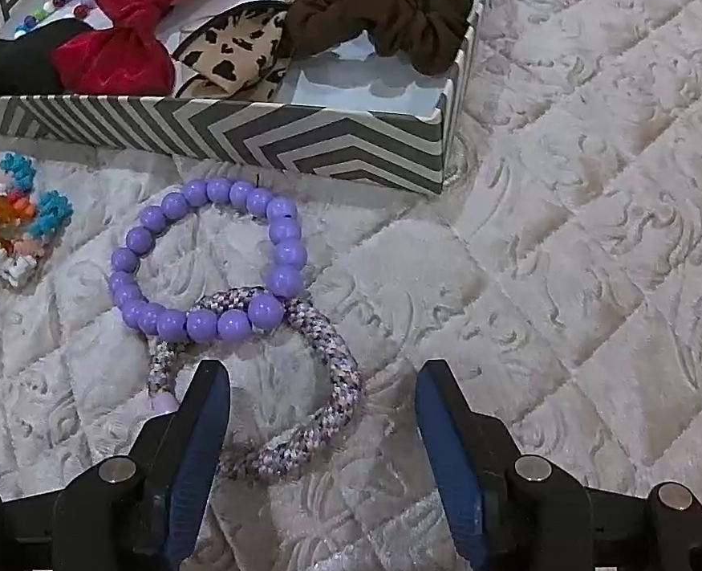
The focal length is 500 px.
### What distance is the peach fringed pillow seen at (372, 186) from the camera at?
I don't see a peach fringed pillow.

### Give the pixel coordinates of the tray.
(229, 136)

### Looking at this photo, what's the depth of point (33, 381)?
That's 14.8 cm.

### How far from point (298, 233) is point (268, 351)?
I'd say 3.6 cm.

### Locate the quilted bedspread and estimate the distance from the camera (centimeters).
(670, 160), 14.0 cm

